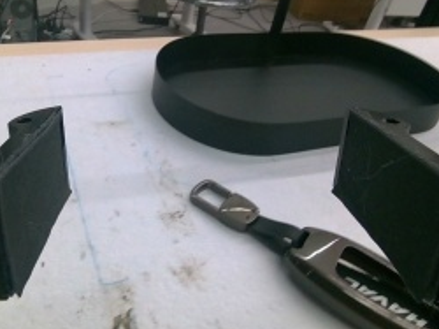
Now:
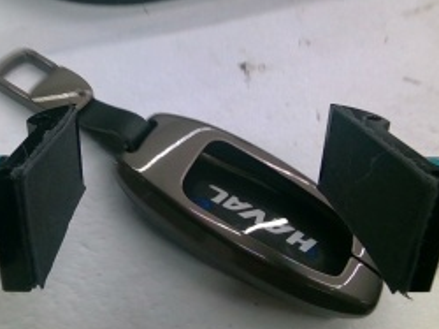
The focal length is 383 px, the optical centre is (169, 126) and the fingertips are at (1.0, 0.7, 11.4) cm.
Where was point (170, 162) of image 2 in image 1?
[324, 256]
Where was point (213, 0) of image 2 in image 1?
[317, 156]
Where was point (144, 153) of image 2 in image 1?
[307, 249]
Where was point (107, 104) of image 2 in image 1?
[270, 219]
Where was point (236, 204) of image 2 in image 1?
[366, 291]
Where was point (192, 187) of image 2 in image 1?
[339, 274]
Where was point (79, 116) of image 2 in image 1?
[250, 226]
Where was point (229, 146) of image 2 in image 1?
[356, 252]
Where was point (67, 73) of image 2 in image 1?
[240, 197]
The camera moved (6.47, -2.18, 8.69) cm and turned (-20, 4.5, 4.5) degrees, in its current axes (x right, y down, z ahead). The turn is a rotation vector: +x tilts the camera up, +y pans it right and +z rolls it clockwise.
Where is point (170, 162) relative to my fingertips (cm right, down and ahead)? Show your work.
Same point in image 1: (324, 256)
Lens distortion: small
With the camera's turn undone = (324, 256) rotated by (20, -4.5, -4.5) degrees = (287, 106)
Parallax in x = 287 − 170 = 117 px
Pixels from centre = 287 − 169 = 118 px
Depth = (focal length × move right − pixels from centre × move ahead) ÷ parallax = (383 × 6.47 − 118 × 8.69) ÷ 117 = (2478.01 − 1025.42) ÷ 117 = 1452.59 ÷ 117 = 12.4 cm
Right of the camera = (x − centre x) × depth ÷ focal length = (170 − 169) × 12.4 ÷ 383 = 0.0 cm
Down from the camera = (y − centre y) × depth ÷ focal length = (162 − 126) × 12.4 ÷ 383 = 1.2 cm
Offset = (right, down, depth) − fingertips = (0.0, 1.2, 12.4) − (1.0, 0.7, 11.4) = (-1.0, 0.5, 1.0) cm
If I closed now, would that point be between the fingertips? maybe
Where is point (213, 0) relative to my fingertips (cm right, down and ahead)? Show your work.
Same point in image 1: (317, 156)
Lens distortion: small
With the camera's turn undone = (317, 156) rotated by (20, -4.5, -4.5) degrees = (285, 10)
Parallax in x = 285 − 213 = 72 px
Pixels from centre = 285 − 169 = 116 px
Depth = (focal length × move right − pixels from centre × move ahead) ÷ parallax = (383 × 6.47 − 116 × 8.69) ÷ 72 = (2478.01 − 1008.04) ÷ 72 = 1469.97 ÷ 72 = 20.4 cm
Right of the camera = (x − centre x) × depth ÷ focal length = (213 − 169) × 20.4 ÷ 383 = 2.3 cm
Down from the camera = (y − centre y) × depth ÷ focal length = (0 − 126) × 20.4 ÷ 383 = -6.7 cm
Offset = (right, down, depth) − fingertips = (2.3, -6.7, 20.4) − (1.0, 0.7, 11.4) = (1.3, -7.4, 9.0) cm
If I closed now, would that point be between the fingertips? no
